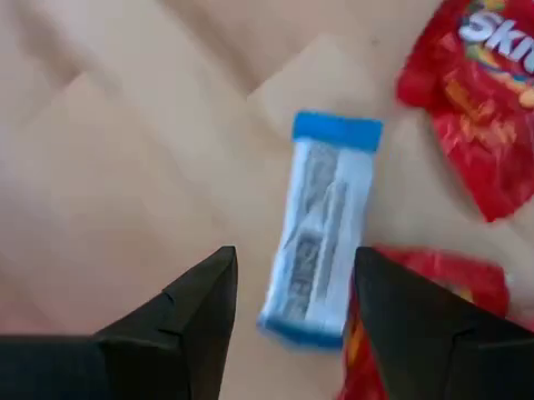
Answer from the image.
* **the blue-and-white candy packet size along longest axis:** 3 inches
